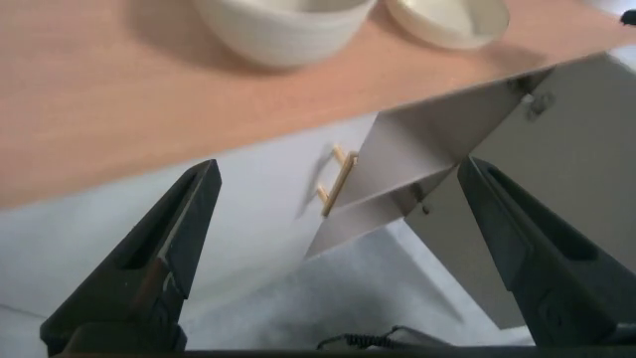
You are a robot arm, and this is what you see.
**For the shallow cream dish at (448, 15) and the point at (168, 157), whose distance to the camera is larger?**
The farther one is the shallow cream dish at (448, 15).

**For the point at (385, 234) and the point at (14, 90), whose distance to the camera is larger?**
The farther one is the point at (385, 234).

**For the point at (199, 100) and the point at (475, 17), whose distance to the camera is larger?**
The farther one is the point at (475, 17).

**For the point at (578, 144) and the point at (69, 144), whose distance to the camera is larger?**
The farther one is the point at (578, 144).

